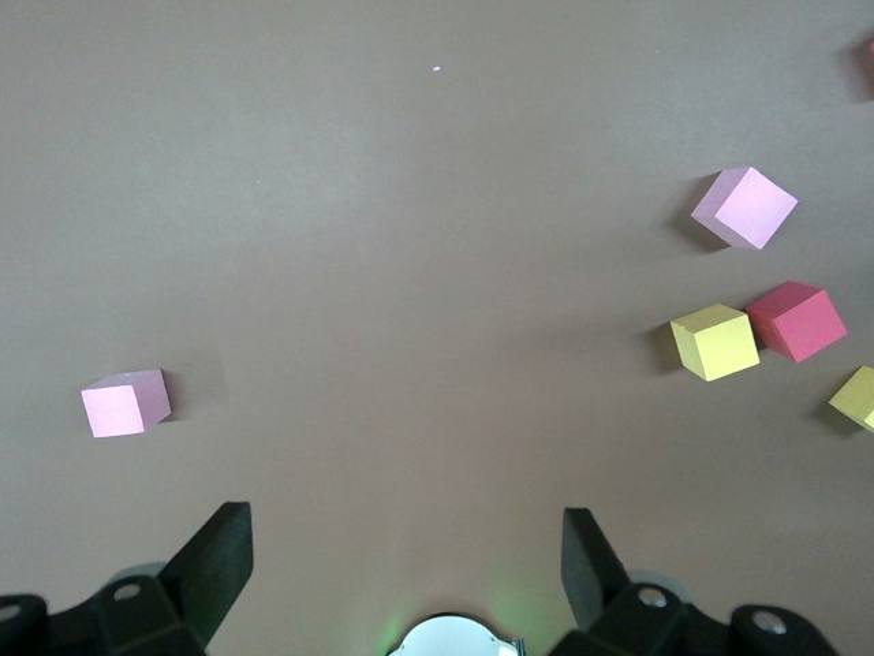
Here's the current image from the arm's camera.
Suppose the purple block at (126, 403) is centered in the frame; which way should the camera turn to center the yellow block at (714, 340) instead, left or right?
Right

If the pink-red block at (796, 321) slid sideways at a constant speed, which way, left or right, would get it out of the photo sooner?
Right

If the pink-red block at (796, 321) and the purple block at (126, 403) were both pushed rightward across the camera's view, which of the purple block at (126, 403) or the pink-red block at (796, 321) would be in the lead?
The pink-red block

